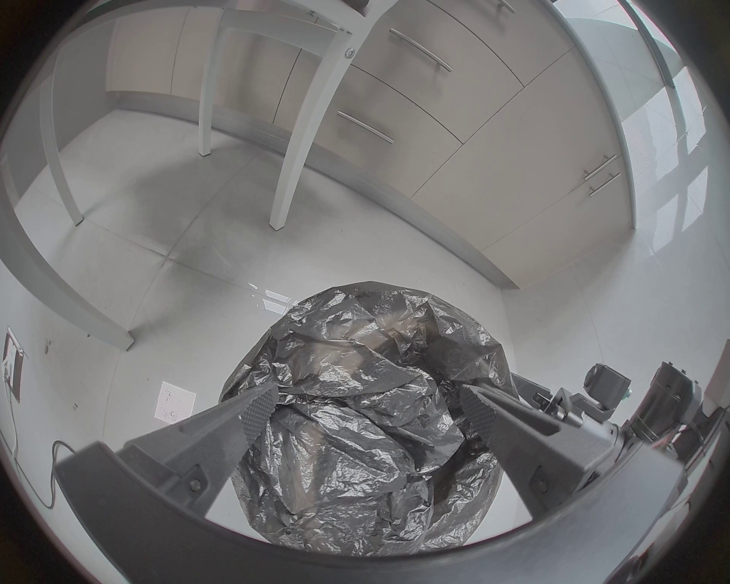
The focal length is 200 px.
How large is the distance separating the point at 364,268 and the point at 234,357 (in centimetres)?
35.4

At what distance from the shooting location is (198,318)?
267mm

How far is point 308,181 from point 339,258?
11.05 inches

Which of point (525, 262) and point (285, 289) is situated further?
point (525, 262)

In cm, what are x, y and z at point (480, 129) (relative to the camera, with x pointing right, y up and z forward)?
(28.6, 40.5, 35.6)

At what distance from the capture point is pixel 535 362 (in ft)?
2.27

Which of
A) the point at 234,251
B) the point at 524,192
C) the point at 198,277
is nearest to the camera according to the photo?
the point at 198,277

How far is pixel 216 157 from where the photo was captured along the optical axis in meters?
0.40

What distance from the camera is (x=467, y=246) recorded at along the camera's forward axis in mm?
779

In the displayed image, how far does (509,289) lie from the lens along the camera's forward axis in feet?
3.06

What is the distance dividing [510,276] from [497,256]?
0.19 m

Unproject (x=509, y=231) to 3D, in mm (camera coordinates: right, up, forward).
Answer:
(530, 224, 604)

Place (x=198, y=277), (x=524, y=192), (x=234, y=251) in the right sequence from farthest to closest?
(x=524, y=192) → (x=234, y=251) → (x=198, y=277)

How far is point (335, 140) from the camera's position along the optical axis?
0.44 m

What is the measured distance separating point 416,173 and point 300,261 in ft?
1.33

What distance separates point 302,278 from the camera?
1.326 ft

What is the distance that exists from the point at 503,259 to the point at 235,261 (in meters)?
0.93

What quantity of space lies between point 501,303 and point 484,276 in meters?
0.18

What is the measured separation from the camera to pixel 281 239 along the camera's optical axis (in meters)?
0.41

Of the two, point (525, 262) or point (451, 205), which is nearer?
point (451, 205)

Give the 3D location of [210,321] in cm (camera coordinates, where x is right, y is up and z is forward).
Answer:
(-26.1, -4.9, 27.7)

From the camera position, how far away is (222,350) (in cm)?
27.1

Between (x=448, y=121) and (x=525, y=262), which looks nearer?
(x=448, y=121)
